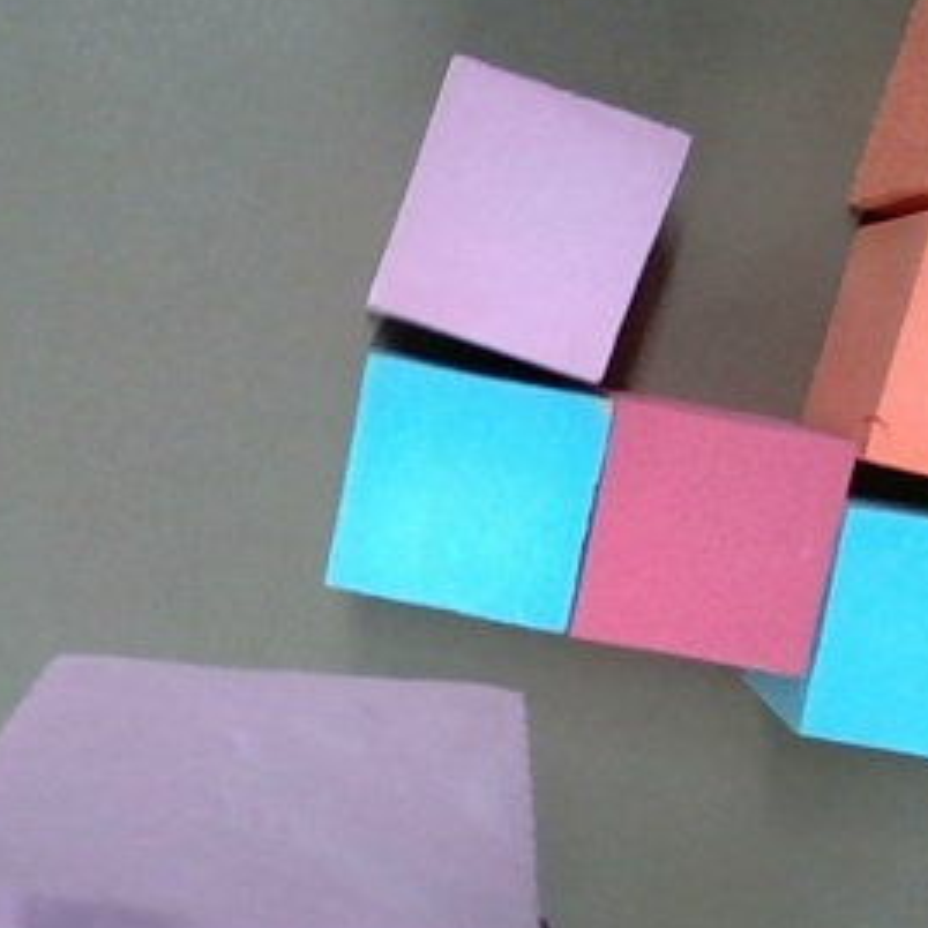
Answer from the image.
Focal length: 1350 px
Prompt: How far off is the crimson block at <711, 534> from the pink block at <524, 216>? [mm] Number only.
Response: 89

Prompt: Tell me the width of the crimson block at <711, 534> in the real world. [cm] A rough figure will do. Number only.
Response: 6

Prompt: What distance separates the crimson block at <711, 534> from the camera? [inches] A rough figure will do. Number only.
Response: 13

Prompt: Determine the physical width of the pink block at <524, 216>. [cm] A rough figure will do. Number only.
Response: 6

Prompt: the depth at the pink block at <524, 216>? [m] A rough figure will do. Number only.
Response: 0.32

